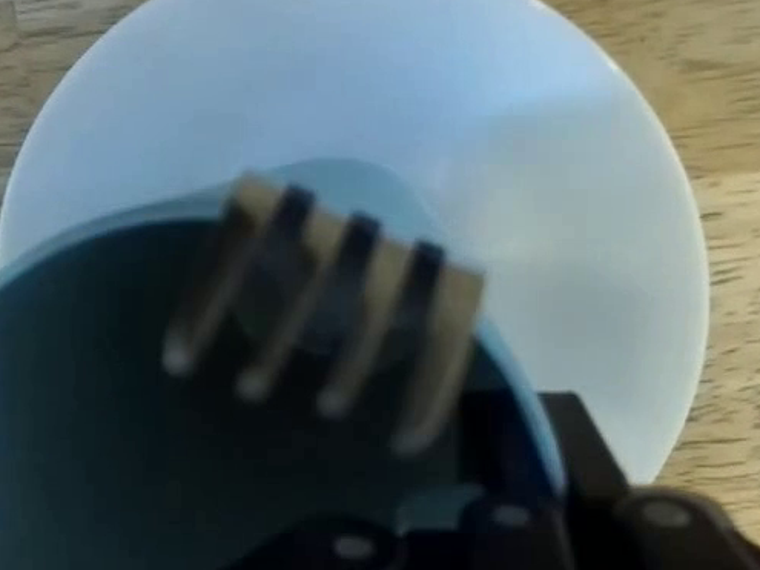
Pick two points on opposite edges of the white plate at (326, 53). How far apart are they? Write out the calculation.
True size ≈ 15.7 cm
Opposite edges: (76, 66), (705, 275)
Size in the image = √((705 − 76)² + (275 − 66)²) = 663 px
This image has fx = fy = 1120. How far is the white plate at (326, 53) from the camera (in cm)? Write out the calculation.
Depth = focal length × true size ÷ size in the image = 1120 × 15.7 ÷ 663 = 26.5 cm
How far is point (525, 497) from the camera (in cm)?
13.3
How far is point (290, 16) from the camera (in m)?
0.259
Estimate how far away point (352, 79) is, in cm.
26.4
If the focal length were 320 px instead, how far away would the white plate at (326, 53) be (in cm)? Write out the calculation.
Depth = focal length × true size ÷ size in the image = 320 × 15.7 ÷ 663 = 7.6 cm
